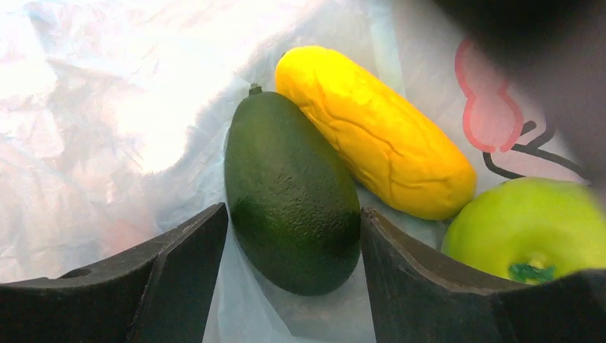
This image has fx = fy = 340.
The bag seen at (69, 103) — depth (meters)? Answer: around 0.206 metres
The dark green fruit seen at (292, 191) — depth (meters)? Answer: around 0.131 metres
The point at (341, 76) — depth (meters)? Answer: around 0.150 metres
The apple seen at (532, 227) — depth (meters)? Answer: around 0.121 metres
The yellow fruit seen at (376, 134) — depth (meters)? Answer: around 0.145 metres
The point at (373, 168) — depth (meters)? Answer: around 0.150 metres
